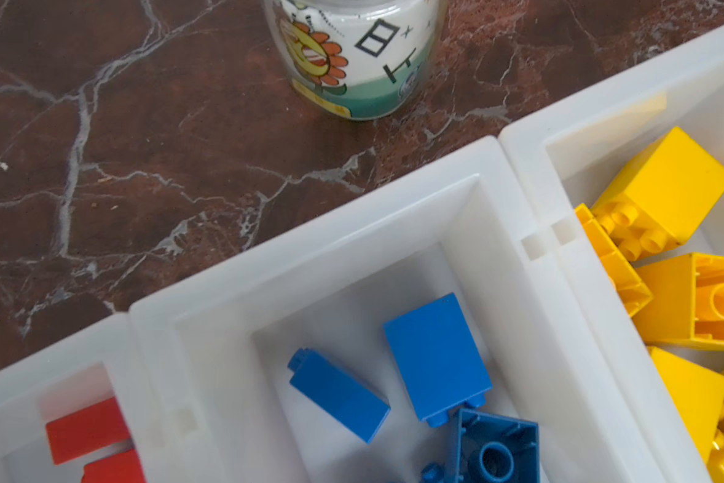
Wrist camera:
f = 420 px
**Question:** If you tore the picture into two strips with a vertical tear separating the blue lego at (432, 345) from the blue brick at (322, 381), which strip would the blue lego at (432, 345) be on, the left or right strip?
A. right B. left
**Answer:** A

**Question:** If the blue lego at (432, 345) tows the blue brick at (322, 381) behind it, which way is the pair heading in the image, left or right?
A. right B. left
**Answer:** A

